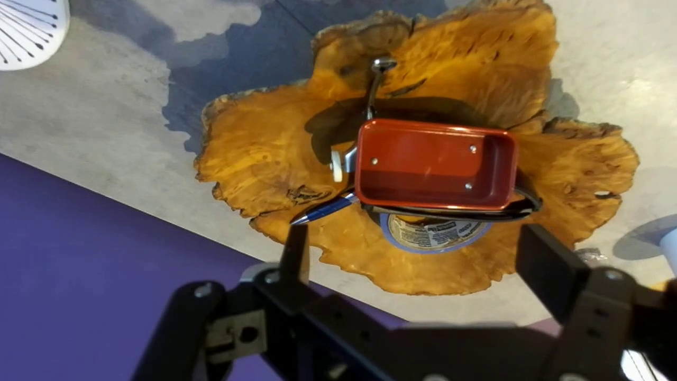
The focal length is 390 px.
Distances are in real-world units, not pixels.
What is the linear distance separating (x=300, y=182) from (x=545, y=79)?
0.507ft

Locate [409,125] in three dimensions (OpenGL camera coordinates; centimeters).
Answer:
(3.9, 3.9, -22.4)

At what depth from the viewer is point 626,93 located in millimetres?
276

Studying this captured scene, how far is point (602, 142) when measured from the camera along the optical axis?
24.3 centimetres

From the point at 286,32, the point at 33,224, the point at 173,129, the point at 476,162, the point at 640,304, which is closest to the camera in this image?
the point at 640,304

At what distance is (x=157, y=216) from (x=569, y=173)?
1.094 feet

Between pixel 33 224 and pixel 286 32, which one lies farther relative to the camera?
pixel 33 224

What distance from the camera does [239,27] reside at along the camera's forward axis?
221 mm

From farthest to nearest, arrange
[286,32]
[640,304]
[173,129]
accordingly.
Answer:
[173,129] → [286,32] → [640,304]

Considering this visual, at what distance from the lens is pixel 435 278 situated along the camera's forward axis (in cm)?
38.2

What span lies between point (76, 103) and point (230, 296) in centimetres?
21.5

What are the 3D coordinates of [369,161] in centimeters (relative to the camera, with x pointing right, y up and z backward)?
(1.8, 1.9, -23.5)

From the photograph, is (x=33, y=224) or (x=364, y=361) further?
(x=33, y=224)

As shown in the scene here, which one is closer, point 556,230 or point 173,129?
point 173,129

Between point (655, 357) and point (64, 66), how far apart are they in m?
0.309

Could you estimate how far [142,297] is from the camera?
0.346 meters

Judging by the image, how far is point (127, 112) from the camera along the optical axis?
0.849 feet

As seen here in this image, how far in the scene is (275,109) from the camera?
21.9 centimetres

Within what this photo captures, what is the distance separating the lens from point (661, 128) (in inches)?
12.01

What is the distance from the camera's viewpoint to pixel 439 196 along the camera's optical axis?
24.6cm

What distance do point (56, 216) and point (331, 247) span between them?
222 millimetres

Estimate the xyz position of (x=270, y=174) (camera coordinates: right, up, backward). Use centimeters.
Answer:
(-4.8, 1.2, -26.2)

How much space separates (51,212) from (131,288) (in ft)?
0.291
